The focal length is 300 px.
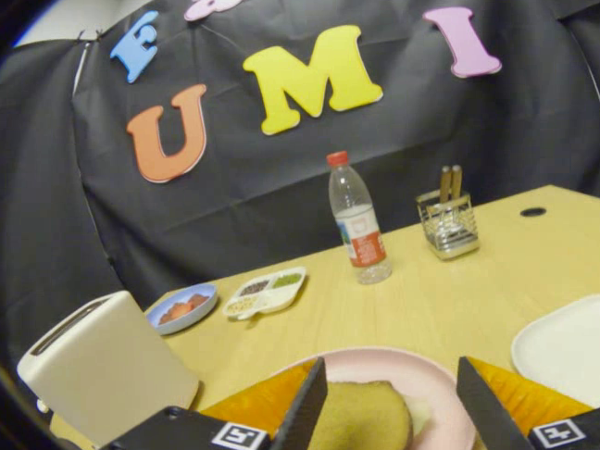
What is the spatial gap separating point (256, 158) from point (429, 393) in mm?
780

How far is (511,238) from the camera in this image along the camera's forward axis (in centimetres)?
41.3

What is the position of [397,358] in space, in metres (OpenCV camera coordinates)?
(0.077, 0.136, 0.228)

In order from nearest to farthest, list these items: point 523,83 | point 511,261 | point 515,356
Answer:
point 515,356 → point 511,261 → point 523,83

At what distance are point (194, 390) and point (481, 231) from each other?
1.879ft

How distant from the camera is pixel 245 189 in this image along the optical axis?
85.3 centimetres

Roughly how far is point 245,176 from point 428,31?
0.73 m

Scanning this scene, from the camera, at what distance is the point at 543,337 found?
0.578ft

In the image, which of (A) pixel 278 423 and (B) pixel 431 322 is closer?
(A) pixel 278 423

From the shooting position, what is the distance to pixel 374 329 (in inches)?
12.86

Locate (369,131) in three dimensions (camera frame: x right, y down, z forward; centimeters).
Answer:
(17.7, -29.2, 76.4)

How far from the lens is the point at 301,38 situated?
2.413 ft

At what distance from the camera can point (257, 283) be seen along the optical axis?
2.044 feet

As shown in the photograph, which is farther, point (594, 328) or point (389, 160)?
point (389, 160)

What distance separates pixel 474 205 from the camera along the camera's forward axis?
2.483 ft

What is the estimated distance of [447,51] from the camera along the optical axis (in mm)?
648

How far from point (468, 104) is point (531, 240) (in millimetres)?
540

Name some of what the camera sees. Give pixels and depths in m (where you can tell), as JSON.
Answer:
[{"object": "cream-white toaster", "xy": [106, 364]}, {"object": "pale wooden bench", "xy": [447, 298], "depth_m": 0.325}, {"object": "small blue dish", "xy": [181, 308], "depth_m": 0.605}, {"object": "round pink plate", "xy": [438, 439], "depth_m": 0.130}, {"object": "wire metal holder", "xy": [447, 222]}, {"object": "white divided condiment tray", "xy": [265, 292], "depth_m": 0.555}]
